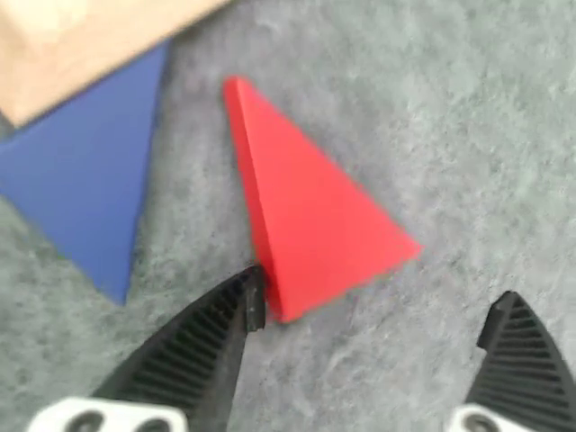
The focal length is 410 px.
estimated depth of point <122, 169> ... 10 cm
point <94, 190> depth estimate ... 10 cm
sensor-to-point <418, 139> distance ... 16 cm
